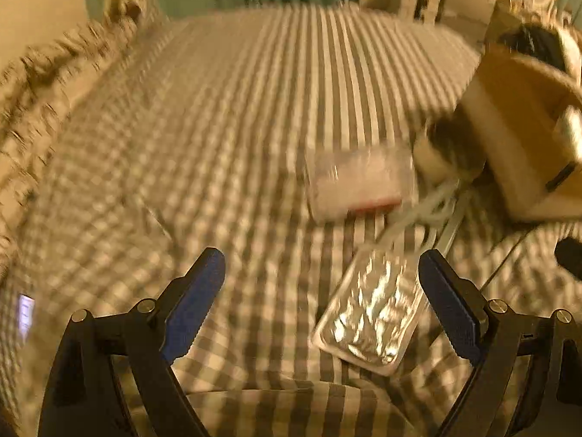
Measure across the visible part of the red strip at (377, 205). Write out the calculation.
Real size ≈ 4.5 cm
Edge pixels: (349, 209), (400, 203)
Apparent size = √((400 − 349)² + (209 − 203)²) = 51 px
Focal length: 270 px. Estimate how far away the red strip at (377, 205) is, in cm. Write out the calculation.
Distance = focal length × real size / apparent size = 270 × 4.5 / 51 = 23.8 cm
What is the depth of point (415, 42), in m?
0.434
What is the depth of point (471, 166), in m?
0.271
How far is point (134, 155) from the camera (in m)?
0.236
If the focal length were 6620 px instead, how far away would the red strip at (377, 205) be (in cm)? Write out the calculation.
Distance = focal length × real size / apparent size = 6620 × 4.5 / 51 = 584.1 cm
